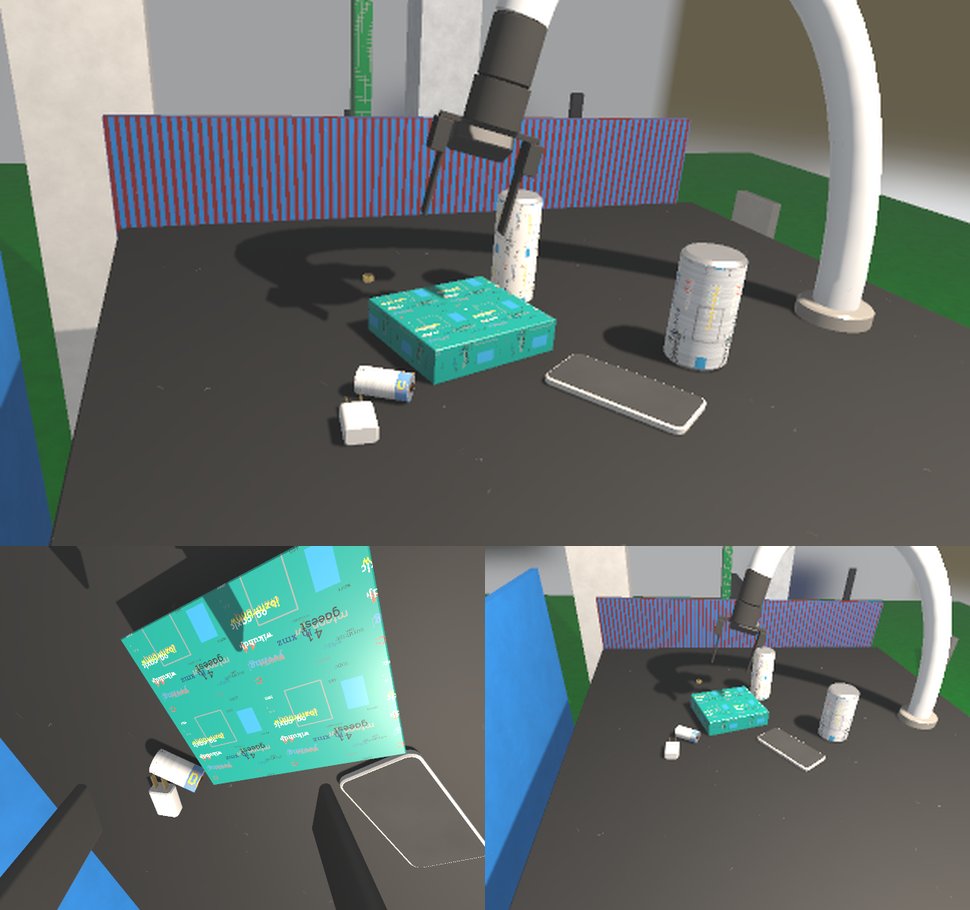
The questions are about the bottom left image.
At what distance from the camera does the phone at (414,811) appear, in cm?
23.1 cm, roughly.
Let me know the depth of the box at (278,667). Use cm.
Roughly 15.8 cm from the viewpoint.
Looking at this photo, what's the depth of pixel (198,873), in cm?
Depth: 41.3 cm.
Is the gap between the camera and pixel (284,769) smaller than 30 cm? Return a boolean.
True
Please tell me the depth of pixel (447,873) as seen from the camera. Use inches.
Looks like 10.9 in.
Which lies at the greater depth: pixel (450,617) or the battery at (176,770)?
The battery at (176,770) is further away.
